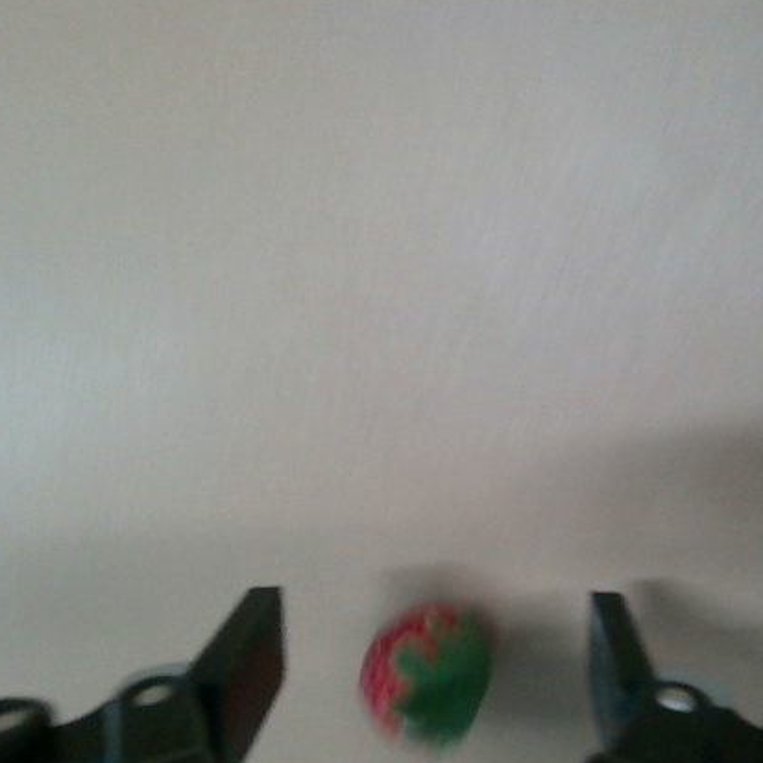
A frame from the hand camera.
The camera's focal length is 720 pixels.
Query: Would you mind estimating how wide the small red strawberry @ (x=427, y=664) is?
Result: 3 cm
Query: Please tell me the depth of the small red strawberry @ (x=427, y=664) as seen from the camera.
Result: 16 cm
